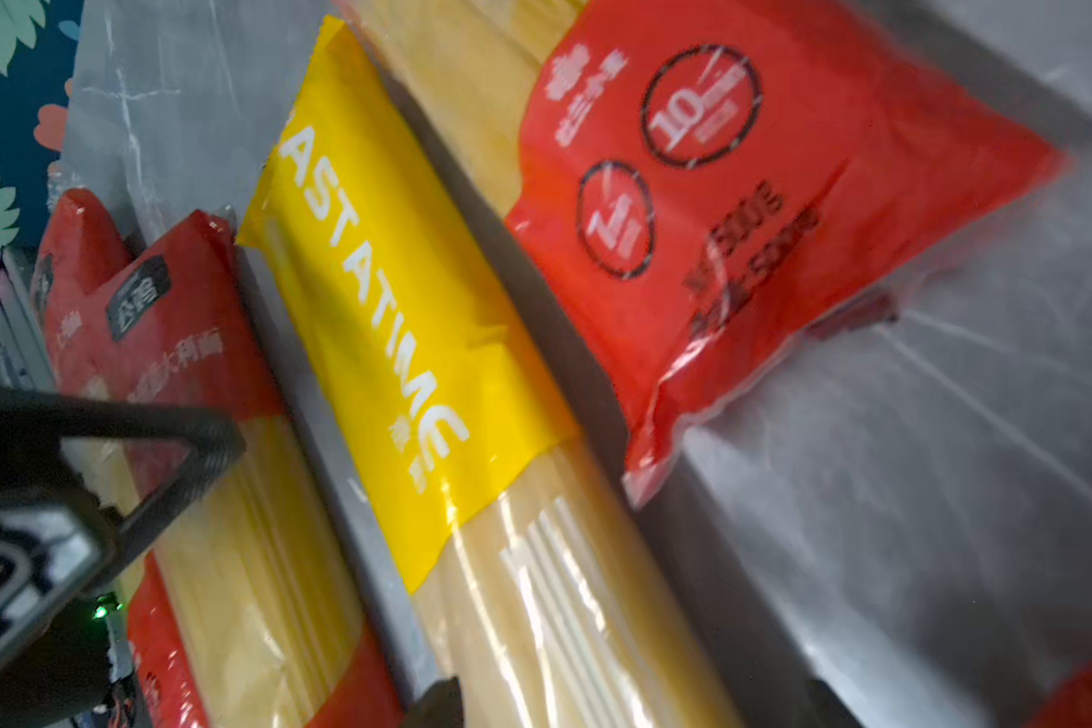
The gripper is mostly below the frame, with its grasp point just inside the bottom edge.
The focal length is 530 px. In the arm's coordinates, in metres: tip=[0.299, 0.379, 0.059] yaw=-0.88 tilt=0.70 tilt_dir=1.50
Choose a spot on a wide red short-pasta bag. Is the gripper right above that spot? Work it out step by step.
Wide red short-pasta bag: pixel (717, 155)
Spot straight below the gripper: (668, 658)
Gap right in the image ≈ 0.016 m
Gap up in the image ≈ 0.091 m
Image right, in the arm's axes = (cos(yaw), sin(yaw)) = (cos(-0.88), sin(-0.88)) = (0.637, -0.771)
Image up, in the arm's axes = (-sin(yaw), cos(yaw)) = (0.771, 0.637)
Move = gap right * image right + gap up * image up = 0.016 * (0.637, -0.771) + 0.091 * (0.771, 0.637) = (0.080, 0.046) m
Goal = tip + move = (0.299, 0.379) + (0.080, 0.046) = (0.379, 0.425) m
Length of the move = sqrt(0.080^2 + 0.046^2) = 0.092 m
Lined up (within 0.02 m)? 0.092 >= 0.02, so no
